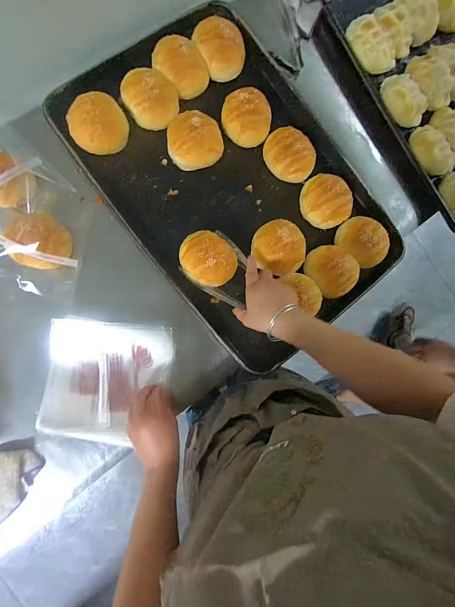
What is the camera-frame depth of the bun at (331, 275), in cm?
51.2
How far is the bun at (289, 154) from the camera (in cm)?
51.8
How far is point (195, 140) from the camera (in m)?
0.469
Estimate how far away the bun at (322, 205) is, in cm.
53.1
